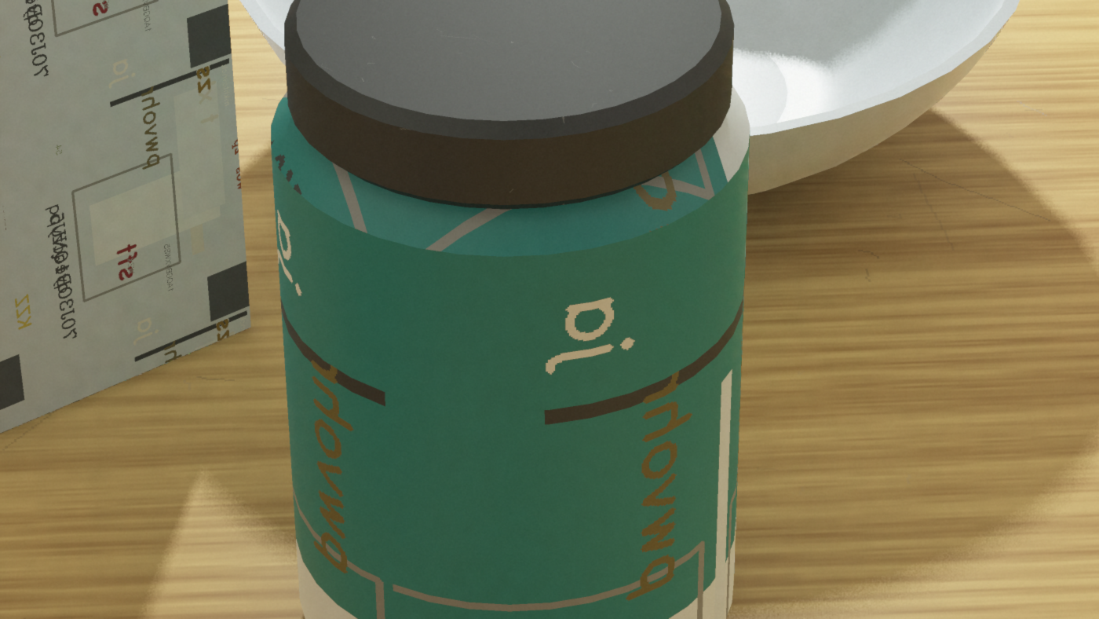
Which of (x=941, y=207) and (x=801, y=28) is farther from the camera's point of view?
(x=801, y=28)

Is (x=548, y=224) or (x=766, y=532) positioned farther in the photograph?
(x=766, y=532)

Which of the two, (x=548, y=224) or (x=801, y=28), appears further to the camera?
(x=801, y=28)

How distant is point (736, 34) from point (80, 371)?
18.6cm

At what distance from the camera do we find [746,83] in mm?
683

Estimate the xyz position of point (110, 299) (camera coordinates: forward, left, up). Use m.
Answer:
(0.585, 0.082, 0.002)

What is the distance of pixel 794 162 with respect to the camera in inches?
23.98

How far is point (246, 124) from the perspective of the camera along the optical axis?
0.677m

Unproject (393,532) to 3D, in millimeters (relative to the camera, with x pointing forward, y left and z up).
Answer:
(492, 24, -35)

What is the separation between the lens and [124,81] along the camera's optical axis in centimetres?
56.4

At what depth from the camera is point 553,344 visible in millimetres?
467

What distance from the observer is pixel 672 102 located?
458mm

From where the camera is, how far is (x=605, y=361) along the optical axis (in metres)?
0.471

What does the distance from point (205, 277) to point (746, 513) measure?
0.378 ft

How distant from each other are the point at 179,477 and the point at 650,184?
14.5cm

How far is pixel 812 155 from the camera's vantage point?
0.608 metres

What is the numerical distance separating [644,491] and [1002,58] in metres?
0.242
